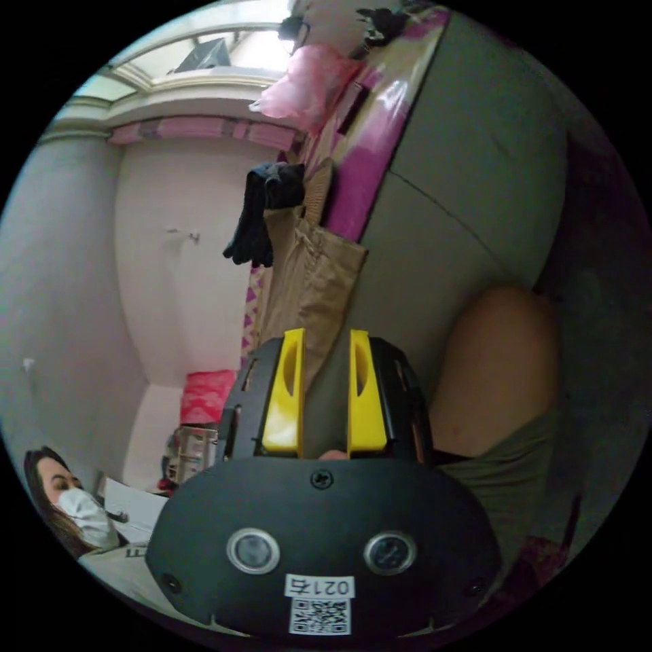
Q: I need to know which is nearer the camera, the surface at column 188, row 401 or the surface at column 249, row 214. Answer in a sentence.
A: That's the surface at column 249, row 214.
Q: Looking at this photo, what's the depth of the surface at column 172, row 231 in m? Tell me briefly.
A: Depth: 1.65 m.
Q: From the surface at column 249, row 214, how far is the surface at column 216, row 380 in m? Tell me briefly.
A: About 3.29 m apart.
Q: Please compute the straight-line distance between the surface at column 202, row 413 and the surface at column 173, row 348. Measure in m. Tell me briefly.
A: Roughly 1.19 m.
